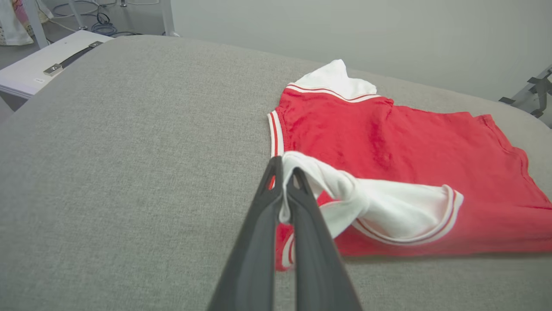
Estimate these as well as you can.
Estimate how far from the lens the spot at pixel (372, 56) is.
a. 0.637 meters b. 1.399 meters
a. 0.637 meters
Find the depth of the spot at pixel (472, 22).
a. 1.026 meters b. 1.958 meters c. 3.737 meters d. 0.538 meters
d. 0.538 meters
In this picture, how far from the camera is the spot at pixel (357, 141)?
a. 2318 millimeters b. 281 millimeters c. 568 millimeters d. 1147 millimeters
b. 281 millimeters
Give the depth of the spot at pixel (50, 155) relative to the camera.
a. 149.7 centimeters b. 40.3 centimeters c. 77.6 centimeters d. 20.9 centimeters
d. 20.9 centimeters
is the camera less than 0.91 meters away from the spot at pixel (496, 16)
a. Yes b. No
a. Yes
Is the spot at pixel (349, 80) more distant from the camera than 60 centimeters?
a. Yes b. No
b. No
